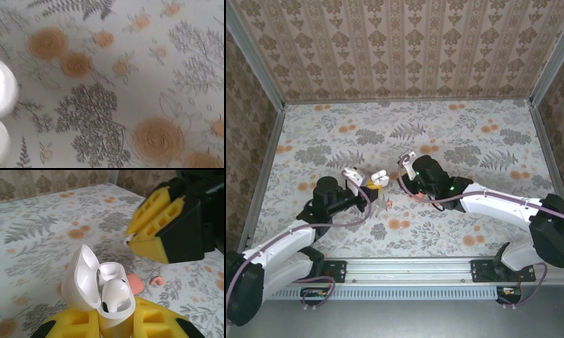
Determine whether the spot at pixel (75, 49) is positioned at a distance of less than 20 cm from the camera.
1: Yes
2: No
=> 2
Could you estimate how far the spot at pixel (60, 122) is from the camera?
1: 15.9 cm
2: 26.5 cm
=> 2
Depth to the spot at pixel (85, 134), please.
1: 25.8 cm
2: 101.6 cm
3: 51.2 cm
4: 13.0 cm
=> 1
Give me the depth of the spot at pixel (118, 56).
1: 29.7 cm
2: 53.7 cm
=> 1
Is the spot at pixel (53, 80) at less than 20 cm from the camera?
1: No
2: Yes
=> 1
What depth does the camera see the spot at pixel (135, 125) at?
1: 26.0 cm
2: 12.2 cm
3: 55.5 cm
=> 1
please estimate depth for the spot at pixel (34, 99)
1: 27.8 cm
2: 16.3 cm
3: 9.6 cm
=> 1
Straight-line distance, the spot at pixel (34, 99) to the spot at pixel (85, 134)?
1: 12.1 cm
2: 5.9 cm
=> 2
